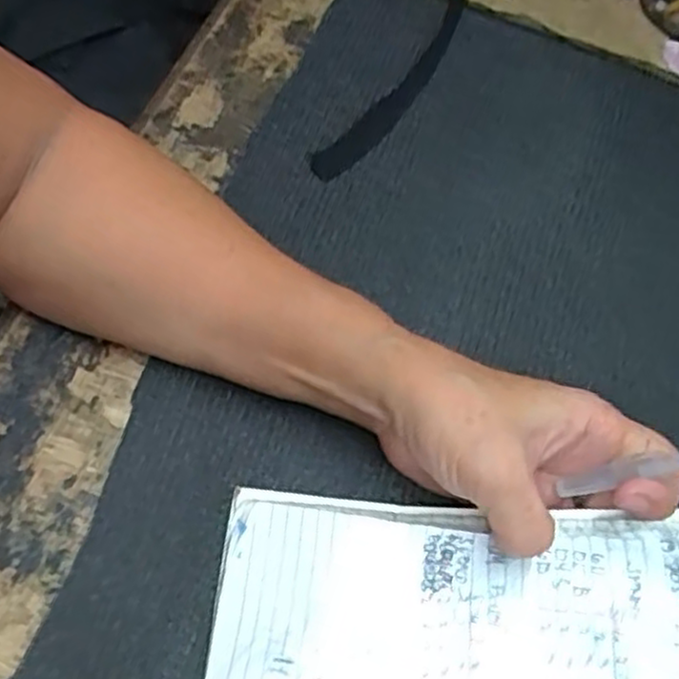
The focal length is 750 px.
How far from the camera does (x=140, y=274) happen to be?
0.302 meters

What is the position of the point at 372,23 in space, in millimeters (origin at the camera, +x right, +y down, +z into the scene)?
(19, -193, 466)

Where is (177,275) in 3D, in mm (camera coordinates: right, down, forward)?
(-66, -26, 301)

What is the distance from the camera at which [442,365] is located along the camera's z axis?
0.289 metres

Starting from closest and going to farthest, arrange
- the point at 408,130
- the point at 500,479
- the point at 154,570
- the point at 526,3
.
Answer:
the point at 500,479 → the point at 154,570 → the point at 408,130 → the point at 526,3

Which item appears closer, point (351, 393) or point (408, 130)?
point (351, 393)

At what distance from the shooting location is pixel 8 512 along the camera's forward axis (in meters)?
0.296

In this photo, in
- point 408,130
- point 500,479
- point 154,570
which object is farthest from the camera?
point 408,130

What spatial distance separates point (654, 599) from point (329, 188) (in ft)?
0.813

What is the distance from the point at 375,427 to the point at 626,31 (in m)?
0.369

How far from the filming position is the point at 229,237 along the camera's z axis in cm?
31.2

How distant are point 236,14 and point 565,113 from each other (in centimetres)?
20.8

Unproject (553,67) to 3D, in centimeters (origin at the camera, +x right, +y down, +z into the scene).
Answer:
(13.0, -16.7, 47.6)

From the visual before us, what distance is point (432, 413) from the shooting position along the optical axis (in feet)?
0.905

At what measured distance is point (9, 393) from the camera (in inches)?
12.67

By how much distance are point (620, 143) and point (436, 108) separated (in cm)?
10.7

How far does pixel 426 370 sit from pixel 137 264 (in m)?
0.124

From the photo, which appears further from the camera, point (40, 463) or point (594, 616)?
point (40, 463)

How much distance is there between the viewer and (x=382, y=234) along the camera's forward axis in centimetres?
39.7

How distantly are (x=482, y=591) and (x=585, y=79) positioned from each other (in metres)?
0.330

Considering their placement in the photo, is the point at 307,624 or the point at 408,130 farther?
the point at 408,130

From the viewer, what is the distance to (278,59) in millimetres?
450

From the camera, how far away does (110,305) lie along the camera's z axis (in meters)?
0.309
